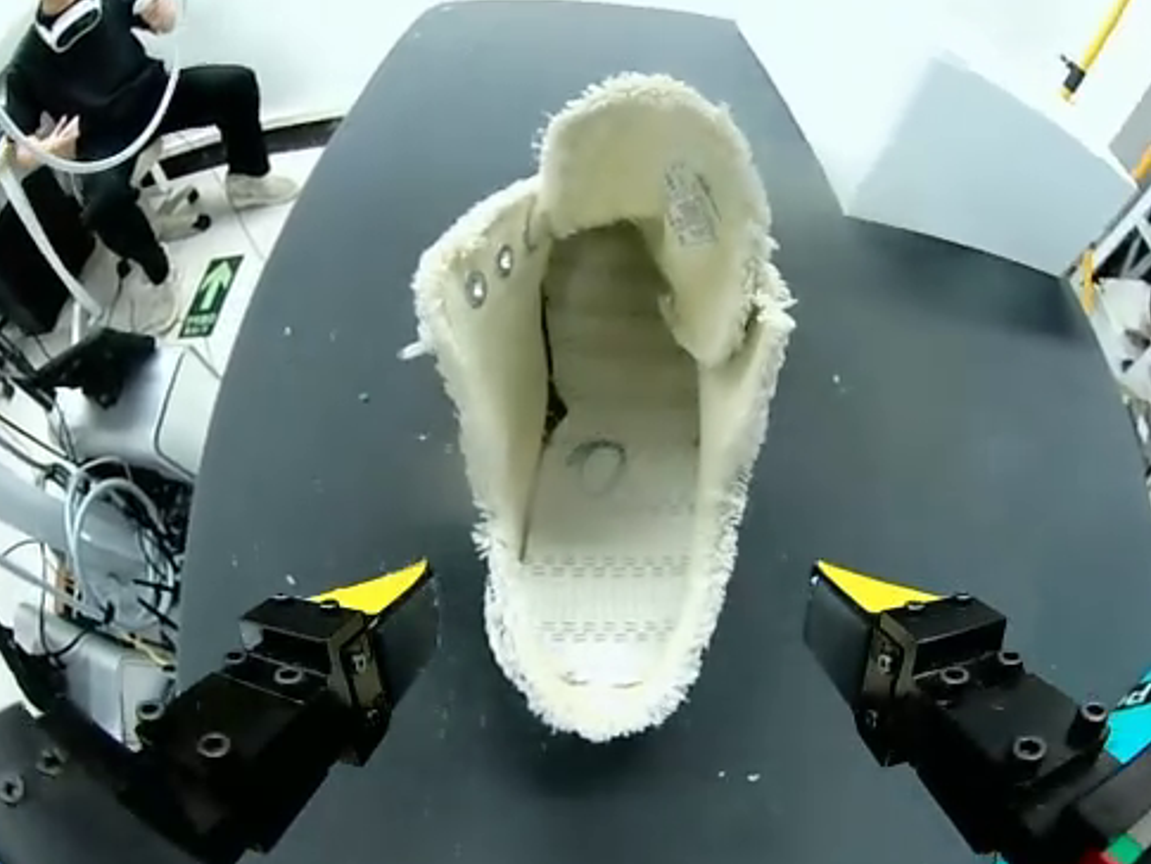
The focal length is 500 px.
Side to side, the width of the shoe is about 88 mm.
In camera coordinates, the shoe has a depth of 202 mm.
